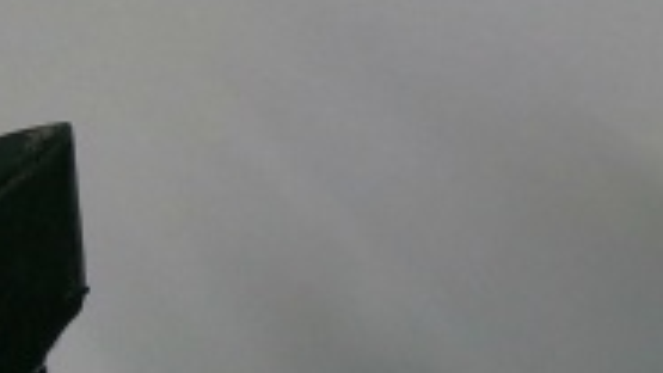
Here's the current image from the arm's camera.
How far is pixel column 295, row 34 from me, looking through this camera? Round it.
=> 21 centimetres
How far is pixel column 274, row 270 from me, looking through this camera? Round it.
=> 18 centimetres
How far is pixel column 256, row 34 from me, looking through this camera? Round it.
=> 21 centimetres
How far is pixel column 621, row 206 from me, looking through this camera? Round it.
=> 18 centimetres
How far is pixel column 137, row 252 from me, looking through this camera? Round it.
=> 19 centimetres
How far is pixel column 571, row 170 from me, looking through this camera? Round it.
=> 19 centimetres
